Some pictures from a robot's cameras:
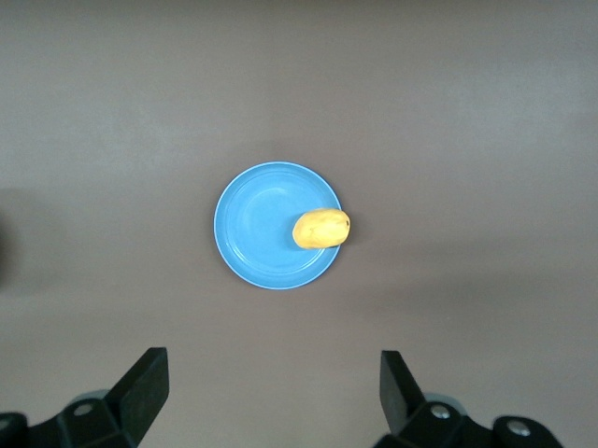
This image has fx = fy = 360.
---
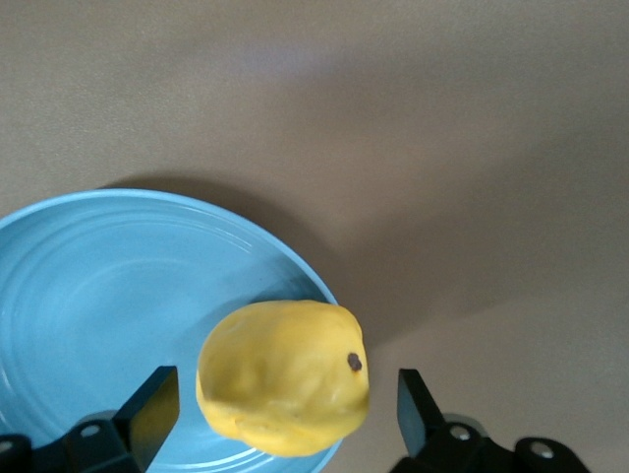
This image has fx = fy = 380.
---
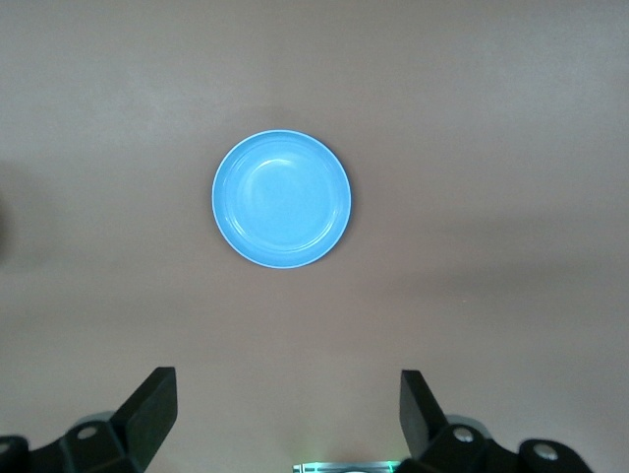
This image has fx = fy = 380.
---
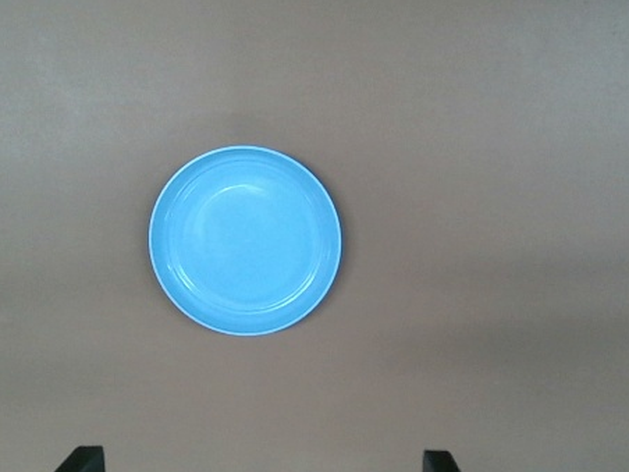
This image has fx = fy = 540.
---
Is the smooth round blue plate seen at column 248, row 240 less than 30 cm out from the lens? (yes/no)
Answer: no
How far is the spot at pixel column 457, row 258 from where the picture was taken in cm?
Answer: 58.5
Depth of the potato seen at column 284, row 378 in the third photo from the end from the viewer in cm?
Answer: 13.6
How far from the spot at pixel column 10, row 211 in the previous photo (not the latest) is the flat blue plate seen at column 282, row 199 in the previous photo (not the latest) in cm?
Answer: 42.7
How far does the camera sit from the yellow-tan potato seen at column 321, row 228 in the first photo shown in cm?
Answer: 51.6
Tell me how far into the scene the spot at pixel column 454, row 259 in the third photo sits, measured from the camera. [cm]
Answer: 57.8
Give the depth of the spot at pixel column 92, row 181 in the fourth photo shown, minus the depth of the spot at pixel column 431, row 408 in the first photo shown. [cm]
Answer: 46.5
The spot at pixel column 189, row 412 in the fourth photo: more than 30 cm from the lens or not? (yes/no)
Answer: yes
